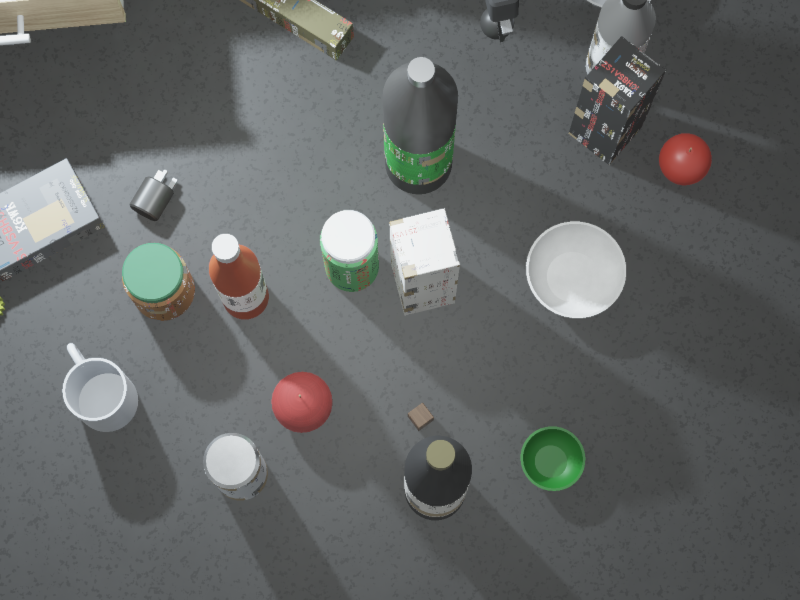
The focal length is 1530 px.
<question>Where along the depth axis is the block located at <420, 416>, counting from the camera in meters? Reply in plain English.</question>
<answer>From the viewpoint of this photo, the block located at <420, 416> is 1.90 m away.</answer>
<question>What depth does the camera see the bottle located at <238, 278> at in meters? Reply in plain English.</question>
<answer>The camera is separated from the bottle located at <238, 278> by 1.80 m.</answer>
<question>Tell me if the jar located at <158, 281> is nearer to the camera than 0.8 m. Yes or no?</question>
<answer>no</answer>
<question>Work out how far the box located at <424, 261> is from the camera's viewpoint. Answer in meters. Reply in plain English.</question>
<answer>The camera is separated from the box located at <424, 261> by 1.78 m.</answer>
